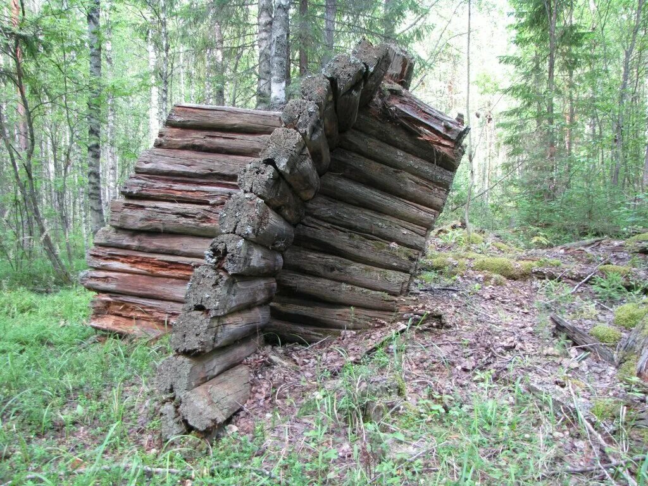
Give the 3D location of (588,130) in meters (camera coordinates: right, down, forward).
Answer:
(15.86, -6.73, 23.48)

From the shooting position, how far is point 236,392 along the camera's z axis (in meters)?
3.22

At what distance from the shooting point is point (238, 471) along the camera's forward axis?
98.4 inches

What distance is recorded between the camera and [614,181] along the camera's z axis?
1277 cm

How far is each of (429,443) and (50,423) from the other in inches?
112

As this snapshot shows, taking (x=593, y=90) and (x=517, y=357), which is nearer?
(x=517, y=357)

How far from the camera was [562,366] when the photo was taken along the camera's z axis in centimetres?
344

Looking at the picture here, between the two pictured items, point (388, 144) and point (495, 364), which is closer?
point (495, 364)

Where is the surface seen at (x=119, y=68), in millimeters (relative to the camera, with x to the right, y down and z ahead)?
(-12679, -10837, 24281)

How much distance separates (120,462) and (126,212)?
10.0ft

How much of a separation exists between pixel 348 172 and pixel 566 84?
527 inches

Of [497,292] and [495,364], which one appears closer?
[495,364]

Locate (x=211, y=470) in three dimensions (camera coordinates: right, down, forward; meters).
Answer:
(-0.72, 1.46, 2.51)

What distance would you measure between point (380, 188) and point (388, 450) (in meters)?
3.14

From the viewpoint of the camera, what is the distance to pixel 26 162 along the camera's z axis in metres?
8.07

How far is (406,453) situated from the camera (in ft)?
8.08

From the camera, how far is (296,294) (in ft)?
14.8

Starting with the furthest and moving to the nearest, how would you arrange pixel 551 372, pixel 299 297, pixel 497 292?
pixel 497 292
pixel 299 297
pixel 551 372

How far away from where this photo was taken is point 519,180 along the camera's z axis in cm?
1237

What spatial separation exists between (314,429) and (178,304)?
2549 millimetres

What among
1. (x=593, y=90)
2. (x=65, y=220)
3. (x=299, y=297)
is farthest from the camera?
(x=593, y=90)

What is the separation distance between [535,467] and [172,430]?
2.35 meters

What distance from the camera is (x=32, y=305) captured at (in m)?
6.57
